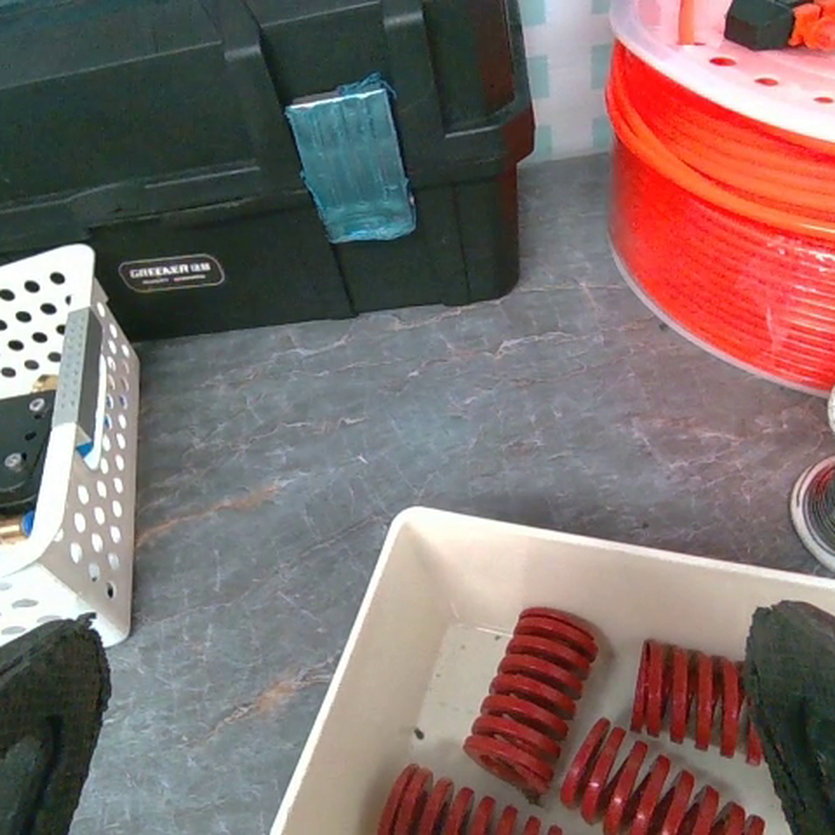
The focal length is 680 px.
the large red spring at x=519, y=729 in-plane fingertip correction	3.4 cm to the right, 10.8 cm down
lateral correction for the small white tray at x=453, y=581	Right
remaining stroke from the gripper tips to the small white tray at x=453, y=581	12.0 cm
